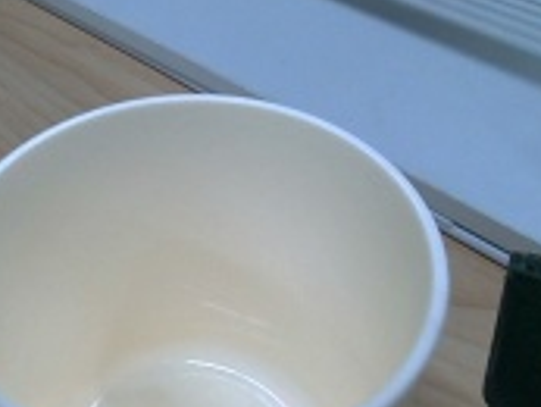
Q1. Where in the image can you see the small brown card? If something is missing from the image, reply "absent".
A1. absent

Q2. Is there a mug in this image? Return a boolean.
A2. true

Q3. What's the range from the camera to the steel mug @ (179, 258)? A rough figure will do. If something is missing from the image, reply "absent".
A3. absent

